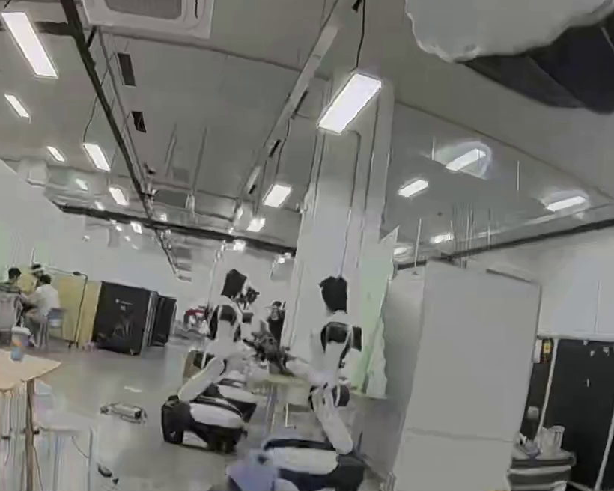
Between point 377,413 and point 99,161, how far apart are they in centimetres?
624.8

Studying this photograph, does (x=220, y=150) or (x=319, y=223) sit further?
(x=220, y=150)

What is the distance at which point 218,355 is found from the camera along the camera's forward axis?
131.12 inches

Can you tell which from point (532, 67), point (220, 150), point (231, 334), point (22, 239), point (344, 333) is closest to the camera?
point (532, 67)

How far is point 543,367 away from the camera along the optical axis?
393.1cm

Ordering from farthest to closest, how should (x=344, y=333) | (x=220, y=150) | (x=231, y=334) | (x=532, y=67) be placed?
(x=220, y=150) > (x=231, y=334) > (x=344, y=333) > (x=532, y=67)

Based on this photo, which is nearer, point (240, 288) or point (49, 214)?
point (240, 288)

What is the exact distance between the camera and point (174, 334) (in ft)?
26.274

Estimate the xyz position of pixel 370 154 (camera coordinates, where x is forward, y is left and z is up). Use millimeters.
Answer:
(6244, -946, 1355)

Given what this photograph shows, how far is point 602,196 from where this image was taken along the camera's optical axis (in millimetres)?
7292

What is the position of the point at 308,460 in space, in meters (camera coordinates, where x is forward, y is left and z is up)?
(2.501, -0.034, -1.374)

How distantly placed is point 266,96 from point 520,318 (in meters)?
5.529

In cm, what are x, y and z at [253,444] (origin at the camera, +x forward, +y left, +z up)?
(339.4, 44.4, -172.4)

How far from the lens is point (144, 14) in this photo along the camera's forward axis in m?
2.811

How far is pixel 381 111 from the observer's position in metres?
6.359

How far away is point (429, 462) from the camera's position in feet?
8.863

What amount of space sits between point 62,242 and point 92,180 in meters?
1.440

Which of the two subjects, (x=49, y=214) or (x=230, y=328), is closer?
(x=230, y=328)

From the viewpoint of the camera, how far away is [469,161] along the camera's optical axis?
7597mm

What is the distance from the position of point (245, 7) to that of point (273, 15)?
14.88 inches

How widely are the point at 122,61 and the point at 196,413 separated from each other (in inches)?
232.25

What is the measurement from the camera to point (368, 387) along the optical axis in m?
3.260

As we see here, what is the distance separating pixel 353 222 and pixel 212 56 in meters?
3.332
